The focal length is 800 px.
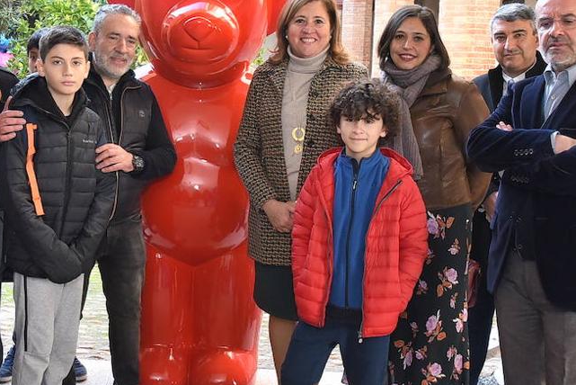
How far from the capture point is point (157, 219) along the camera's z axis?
3.48 m

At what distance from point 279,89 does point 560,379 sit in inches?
56.3

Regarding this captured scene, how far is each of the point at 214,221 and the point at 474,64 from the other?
5418mm

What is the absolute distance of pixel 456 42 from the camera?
26.8 feet

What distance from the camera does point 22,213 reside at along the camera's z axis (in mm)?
2773

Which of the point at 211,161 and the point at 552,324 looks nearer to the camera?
the point at 552,324

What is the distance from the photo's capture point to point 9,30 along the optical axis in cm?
1644

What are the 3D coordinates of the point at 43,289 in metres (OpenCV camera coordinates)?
(-0.91, 0.36, 2.89)

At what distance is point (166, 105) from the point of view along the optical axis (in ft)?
11.5

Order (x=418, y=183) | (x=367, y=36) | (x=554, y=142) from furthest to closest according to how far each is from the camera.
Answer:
(x=367, y=36) > (x=418, y=183) > (x=554, y=142)

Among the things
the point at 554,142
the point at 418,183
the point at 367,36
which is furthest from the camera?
the point at 367,36

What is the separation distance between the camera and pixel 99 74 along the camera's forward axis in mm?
3211

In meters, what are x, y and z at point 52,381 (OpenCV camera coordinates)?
(-0.91, 0.73, 3.00)

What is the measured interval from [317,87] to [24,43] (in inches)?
377

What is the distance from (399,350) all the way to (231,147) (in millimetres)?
1095

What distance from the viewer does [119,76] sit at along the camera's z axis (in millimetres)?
3233

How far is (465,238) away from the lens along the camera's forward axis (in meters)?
3.14

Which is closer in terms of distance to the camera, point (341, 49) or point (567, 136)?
point (567, 136)

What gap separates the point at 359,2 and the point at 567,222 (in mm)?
12563

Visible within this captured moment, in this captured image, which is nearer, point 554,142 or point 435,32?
point 554,142

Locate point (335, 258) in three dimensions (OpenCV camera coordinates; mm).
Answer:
(160, 229, 2828)

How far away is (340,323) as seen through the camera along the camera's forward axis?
2885 mm

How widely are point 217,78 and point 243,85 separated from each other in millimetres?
169
